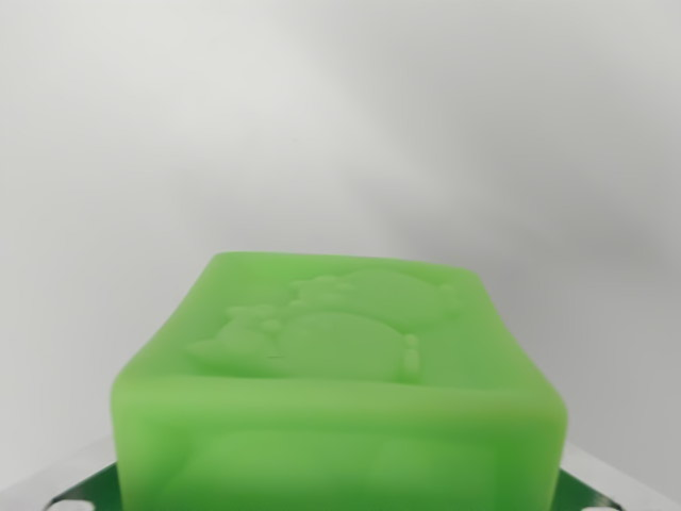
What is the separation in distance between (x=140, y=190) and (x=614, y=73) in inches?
7.77

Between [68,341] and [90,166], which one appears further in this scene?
[68,341]

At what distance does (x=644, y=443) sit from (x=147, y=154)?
0.867 ft

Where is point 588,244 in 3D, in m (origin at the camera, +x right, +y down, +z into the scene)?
(0.103, -0.006, 0.233)

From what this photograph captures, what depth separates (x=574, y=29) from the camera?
8.21 inches

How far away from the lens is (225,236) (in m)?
0.234

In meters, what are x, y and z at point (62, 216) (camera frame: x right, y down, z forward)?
(-0.122, -0.017, 0.231)

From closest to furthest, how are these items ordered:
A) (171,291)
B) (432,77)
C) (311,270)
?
(311,270) < (432,77) < (171,291)

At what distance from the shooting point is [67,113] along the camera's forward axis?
8.62 inches

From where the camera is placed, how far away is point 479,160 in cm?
22.3

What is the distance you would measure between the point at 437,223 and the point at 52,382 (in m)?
0.193

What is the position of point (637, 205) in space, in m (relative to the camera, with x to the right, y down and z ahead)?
(0.121, -0.022, 0.228)

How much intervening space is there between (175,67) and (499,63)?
128 mm

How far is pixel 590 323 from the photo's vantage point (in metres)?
0.244

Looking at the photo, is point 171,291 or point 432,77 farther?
point 171,291

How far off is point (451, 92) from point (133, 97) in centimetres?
12.7

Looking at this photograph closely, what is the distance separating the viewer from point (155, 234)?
233 millimetres

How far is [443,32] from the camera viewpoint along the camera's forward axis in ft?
0.686

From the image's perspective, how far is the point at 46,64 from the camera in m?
0.213

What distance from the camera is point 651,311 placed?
242mm

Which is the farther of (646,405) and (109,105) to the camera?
(646,405)

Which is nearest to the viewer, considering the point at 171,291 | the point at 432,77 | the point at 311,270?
the point at 311,270

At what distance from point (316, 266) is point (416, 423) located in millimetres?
43
